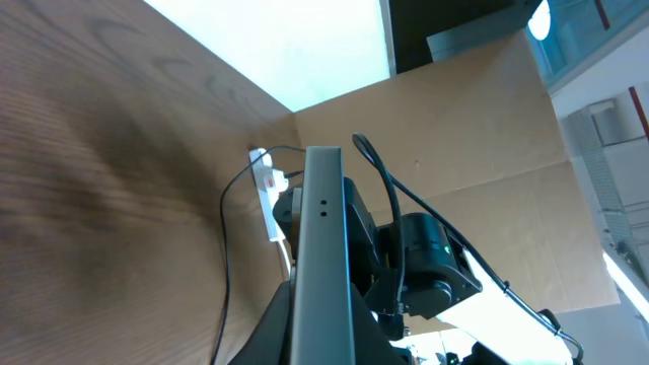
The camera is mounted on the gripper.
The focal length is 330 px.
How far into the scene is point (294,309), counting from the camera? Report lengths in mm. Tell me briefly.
69 millimeters from the camera.

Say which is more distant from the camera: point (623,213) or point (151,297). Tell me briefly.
Point (623,213) is the more distant one.

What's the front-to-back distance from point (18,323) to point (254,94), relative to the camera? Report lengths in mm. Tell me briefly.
That's about 607 millimeters.

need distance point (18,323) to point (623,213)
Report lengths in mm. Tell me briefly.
roughly 3798 millimeters

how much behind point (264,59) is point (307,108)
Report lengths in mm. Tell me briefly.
By about 376 millimeters.

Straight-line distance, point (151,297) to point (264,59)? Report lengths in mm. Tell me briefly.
That's roughly 588 millimeters.

